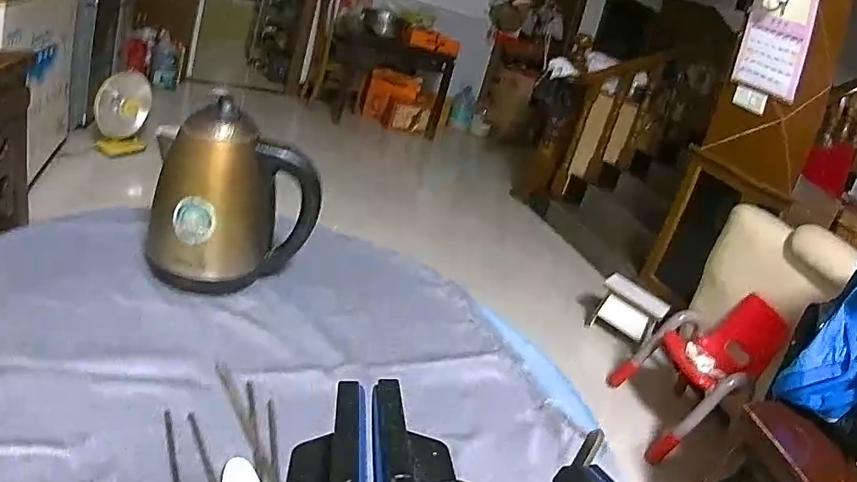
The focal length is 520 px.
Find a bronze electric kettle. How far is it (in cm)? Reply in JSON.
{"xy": [223, 208], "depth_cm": 58.7}
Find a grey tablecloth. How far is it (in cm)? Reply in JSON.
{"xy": [19, 357], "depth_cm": 43.6}
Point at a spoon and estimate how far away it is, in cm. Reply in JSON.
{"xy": [240, 481], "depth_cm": 39.1}
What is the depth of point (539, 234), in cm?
288.1
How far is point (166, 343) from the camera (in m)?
0.523
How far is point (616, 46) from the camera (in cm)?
500.3
